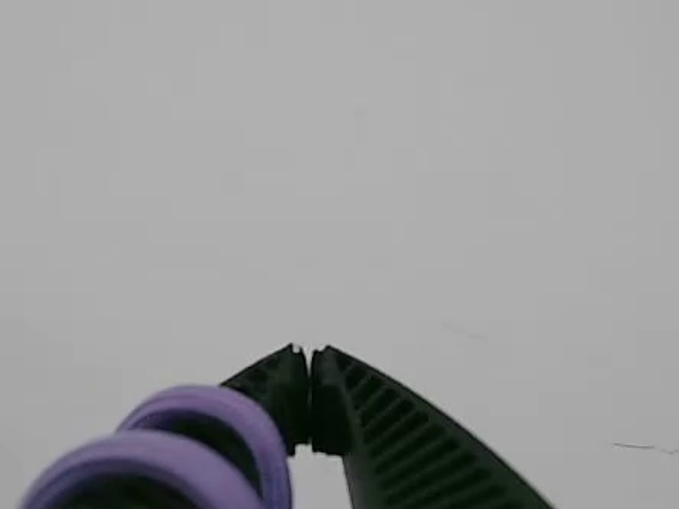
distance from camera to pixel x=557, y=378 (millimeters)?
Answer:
372 millimeters
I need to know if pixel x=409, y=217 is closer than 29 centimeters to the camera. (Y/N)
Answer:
N
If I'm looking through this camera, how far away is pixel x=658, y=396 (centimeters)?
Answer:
37 centimeters
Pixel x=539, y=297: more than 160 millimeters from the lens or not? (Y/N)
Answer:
Y
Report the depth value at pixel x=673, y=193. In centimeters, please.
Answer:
38 centimeters
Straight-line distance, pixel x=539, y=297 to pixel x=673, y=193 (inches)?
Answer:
4 inches
